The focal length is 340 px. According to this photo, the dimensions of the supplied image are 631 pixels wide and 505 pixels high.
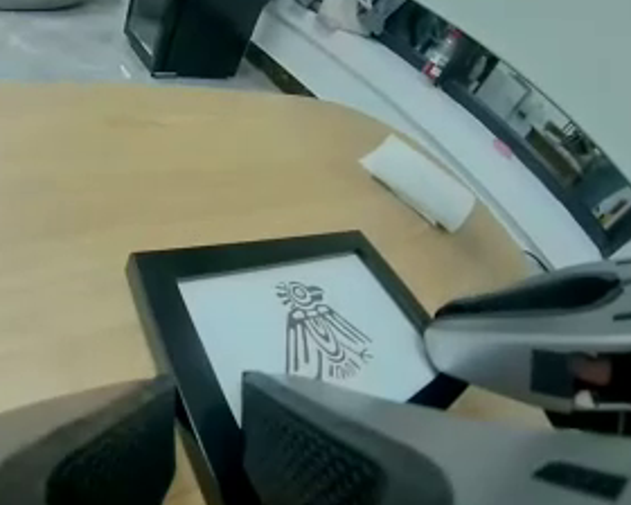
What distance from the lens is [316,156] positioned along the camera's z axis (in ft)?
1.05

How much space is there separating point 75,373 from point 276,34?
163.7 cm

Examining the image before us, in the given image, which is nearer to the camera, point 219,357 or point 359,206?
point 219,357

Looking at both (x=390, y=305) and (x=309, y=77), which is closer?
(x=390, y=305)

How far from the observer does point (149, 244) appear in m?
0.17

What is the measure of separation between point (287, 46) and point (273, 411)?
5.220 ft

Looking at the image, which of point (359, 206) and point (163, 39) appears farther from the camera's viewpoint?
point (163, 39)

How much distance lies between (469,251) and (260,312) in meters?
0.30

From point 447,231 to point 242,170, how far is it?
22.9 centimetres

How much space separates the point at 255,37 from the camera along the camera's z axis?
145.1 centimetres

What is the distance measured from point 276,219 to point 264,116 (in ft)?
0.46

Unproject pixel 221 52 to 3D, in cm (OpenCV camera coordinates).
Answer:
(-32.7, -78.1, 115.2)

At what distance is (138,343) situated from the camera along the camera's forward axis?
13.7 cm

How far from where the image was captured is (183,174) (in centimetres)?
21.4

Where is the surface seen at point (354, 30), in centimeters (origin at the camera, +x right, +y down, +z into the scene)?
(20.4, -86.6, 122.6)

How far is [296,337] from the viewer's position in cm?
14.2

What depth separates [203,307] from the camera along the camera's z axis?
12.5cm

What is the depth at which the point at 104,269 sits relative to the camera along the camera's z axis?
147 mm

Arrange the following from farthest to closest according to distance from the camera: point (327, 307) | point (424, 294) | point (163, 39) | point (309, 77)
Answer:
1. point (309, 77)
2. point (163, 39)
3. point (424, 294)
4. point (327, 307)

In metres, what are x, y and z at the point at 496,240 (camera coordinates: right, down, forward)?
(0.226, -0.011, 0.429)

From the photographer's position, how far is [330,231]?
263 mm

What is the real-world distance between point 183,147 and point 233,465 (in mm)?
208

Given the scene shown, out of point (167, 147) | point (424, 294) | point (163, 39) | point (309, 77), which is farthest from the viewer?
point (309, 77)
